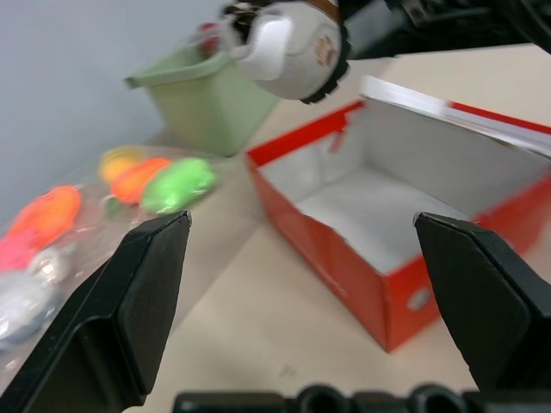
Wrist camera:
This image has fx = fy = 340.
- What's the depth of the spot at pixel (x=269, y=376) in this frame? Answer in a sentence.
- Measured from the camera, the spot at pixel (x=269, y=376) is 9.0 inches away.
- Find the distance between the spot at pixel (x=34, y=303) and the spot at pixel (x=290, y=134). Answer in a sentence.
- The 3D distance between the spot at pixel (x=34, y=303) and the spot at pixel (x=290, y=134) comes to 11.5 inches.
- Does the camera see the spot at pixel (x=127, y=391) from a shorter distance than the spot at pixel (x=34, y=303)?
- Yes.
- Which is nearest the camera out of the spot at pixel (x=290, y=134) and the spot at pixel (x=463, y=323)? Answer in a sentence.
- Of the spot at pixel (x=290, y=134) and the spot at pixel (x=463, y=323), the shallower in depth is the spot at pixel (x=463, y=323).
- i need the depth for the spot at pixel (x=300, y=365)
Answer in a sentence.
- Seen from the camera, the spot at pixel (x=300, y=365) lies at a depth of 9.1 inches.
